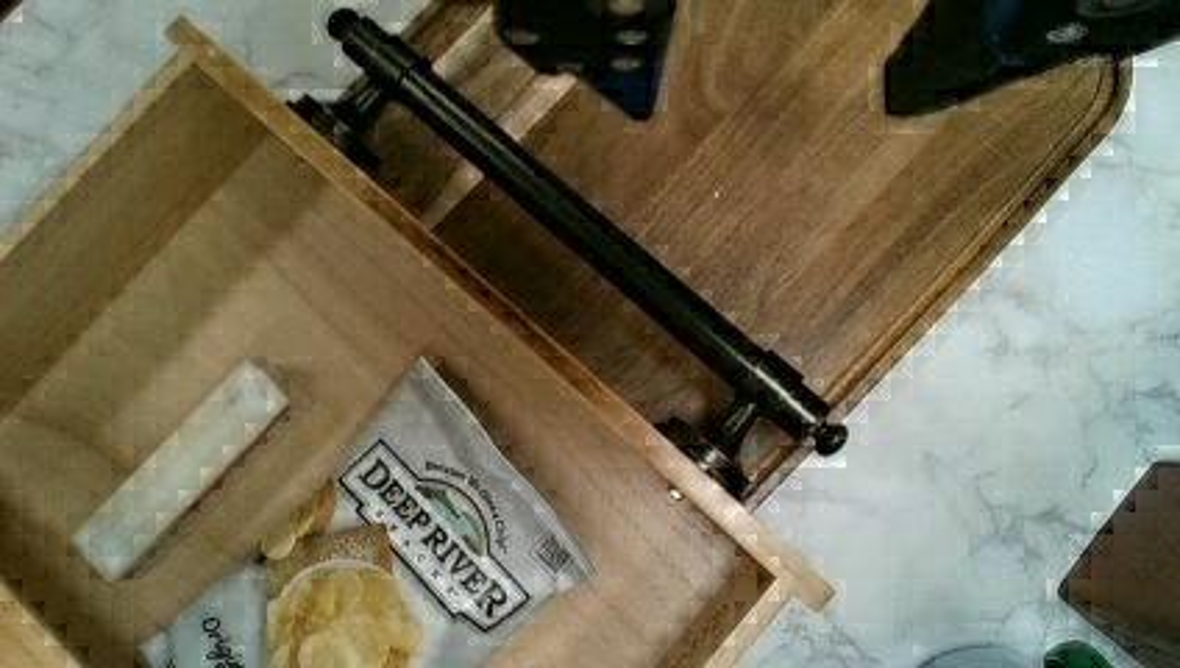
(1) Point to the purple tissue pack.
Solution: no purple tissue pack in view
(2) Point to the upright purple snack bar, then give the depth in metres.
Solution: not in this picture
